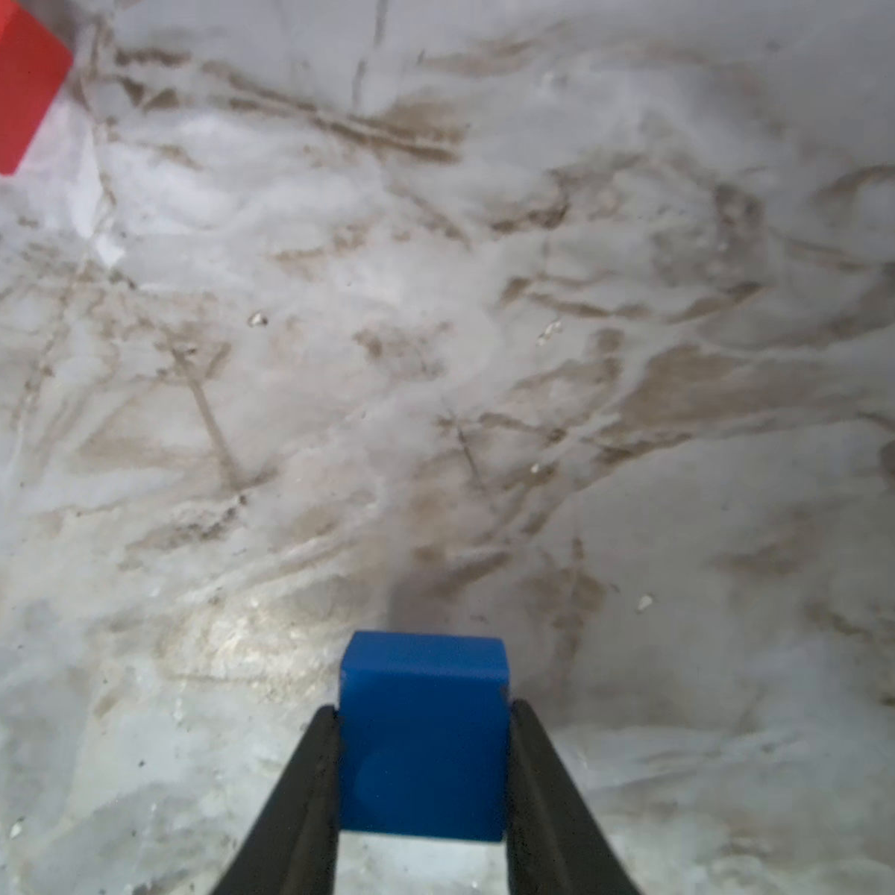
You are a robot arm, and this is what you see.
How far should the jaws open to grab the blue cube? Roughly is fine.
1in, roughly.
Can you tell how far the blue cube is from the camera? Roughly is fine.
About 3in.
